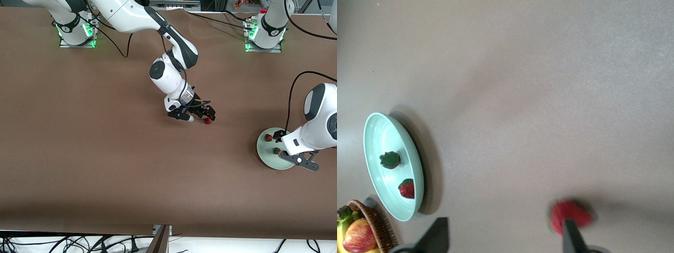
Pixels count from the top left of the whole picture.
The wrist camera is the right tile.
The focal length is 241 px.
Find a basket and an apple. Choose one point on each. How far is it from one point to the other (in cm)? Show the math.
Basket: at (376, 229), depth ≈ 55.1 cm
Apple: at (359, 236), depth ≈ 54.0 cm
Offset in the image plane ≈ 3.4 cm
Depth offset = 55.1 − 54.0 = 1.1 cm
Total distance = √(offset in the image plane² + depth offset²) = √(3.4² + 1.1²) = 3.6 cm
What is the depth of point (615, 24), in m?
0.18
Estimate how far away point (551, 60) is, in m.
0.21
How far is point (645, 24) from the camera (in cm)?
16.4
